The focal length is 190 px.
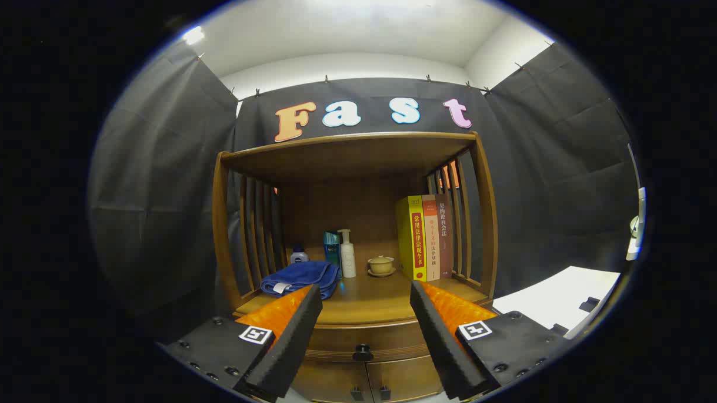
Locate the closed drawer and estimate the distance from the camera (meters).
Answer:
(363, 340), 0.281 meters

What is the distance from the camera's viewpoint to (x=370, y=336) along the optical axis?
28.3 centimetres

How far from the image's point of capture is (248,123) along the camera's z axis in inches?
46.14

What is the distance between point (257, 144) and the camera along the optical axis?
1.136 m

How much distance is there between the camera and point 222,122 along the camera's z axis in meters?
1.019

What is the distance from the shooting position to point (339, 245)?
0.652m

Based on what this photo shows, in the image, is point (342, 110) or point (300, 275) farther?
point (342, 110)

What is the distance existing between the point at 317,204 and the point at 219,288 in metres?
0.778

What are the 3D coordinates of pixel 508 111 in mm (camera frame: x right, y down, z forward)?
(1170, -839, 1000)

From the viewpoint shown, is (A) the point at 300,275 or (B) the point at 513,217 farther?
(B) the point at 513,217

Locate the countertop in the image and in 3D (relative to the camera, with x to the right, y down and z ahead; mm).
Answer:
(366, 304), at (18, 282, 402)

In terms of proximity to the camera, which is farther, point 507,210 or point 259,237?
point 507,210

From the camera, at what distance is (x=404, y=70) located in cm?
126.7

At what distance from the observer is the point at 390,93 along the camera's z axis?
3.850 ft

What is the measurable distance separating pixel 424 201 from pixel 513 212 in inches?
36.23

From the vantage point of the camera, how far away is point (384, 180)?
762mm

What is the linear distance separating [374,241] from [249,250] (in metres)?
0.446

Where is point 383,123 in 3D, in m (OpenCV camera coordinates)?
(0.155, -0.567, 1.121)

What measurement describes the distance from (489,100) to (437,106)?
62.3 cm
